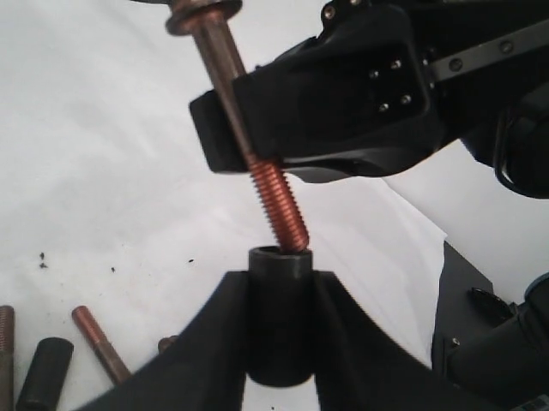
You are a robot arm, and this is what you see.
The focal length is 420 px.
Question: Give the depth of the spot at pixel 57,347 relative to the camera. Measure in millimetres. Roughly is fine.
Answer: 215 mm

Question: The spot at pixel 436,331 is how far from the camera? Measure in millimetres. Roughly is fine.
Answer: 468 mm

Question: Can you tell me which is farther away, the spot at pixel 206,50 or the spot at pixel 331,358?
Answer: the spot at pixel 206,50

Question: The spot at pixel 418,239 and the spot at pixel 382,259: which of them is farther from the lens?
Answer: the spot at pixel 418,239

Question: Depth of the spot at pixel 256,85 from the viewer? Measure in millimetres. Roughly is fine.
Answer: 115 mm

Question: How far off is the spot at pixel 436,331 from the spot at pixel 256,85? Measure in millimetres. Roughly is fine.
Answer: 438 mm

